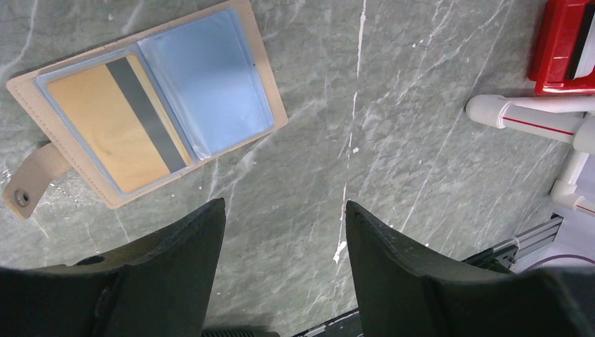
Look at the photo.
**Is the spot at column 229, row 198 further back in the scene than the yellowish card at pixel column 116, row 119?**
yes

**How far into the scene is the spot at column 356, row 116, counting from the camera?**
Approximately 31.0 cm.

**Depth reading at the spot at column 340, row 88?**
It's roughly 28.8 cm from the lens.

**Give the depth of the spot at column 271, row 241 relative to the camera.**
The depth is 32.2 cm.

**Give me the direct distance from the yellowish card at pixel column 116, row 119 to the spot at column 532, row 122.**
About 38.8 cm, straight-line.

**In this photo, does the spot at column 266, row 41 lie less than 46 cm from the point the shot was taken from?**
yes

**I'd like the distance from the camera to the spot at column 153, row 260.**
Approximately 7.6 cm.

